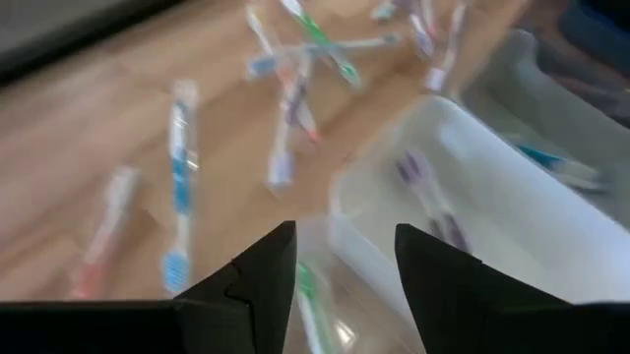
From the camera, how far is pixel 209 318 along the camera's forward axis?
4.1cm

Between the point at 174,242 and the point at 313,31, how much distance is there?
278 millimetres

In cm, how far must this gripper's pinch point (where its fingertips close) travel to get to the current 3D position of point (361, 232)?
16.9

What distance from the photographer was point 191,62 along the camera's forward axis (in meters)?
0.336

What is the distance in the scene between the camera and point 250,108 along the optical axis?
319 mm

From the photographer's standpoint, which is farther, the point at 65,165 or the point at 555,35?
the point at 555,35

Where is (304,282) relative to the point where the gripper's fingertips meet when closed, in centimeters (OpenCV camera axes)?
(-2.0, 6.2, 14.3)

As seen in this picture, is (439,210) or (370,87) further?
(370,87)

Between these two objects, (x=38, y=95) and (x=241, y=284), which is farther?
(x=38, y=95)

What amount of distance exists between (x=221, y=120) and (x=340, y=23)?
7.95 inches

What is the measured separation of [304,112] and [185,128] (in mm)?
115

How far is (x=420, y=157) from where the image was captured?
27.5 cm

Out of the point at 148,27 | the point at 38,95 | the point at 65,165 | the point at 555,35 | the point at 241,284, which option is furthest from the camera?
the point at 555,35

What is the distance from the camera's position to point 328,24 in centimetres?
39.2

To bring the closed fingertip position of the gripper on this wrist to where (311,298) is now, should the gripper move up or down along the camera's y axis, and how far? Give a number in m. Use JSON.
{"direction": "down", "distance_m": 0.073}

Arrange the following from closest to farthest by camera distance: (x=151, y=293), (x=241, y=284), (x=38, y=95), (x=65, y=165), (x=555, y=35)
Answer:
(x=241, y=284), (x=151, y=293), (x=65, y=165), (x=38, y=95), (x=555, y=35)

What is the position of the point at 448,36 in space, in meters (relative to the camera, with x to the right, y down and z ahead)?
(0.168, -0.184, 0.407)

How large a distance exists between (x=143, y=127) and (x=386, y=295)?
0.859 ft

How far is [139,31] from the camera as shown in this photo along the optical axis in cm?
34.4

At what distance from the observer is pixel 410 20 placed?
0.411 m

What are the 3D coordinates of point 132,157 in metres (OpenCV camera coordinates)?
(-0.164, -0.020, 0.279)

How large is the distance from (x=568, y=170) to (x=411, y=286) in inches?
12.84

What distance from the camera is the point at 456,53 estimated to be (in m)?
0.398

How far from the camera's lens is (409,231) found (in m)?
0.097

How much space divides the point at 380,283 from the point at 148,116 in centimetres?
25.8

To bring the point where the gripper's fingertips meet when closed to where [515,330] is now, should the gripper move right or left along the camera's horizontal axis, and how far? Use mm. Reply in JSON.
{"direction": "right", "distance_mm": 22}

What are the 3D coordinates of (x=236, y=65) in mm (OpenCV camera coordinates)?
(-87, -123, 342)
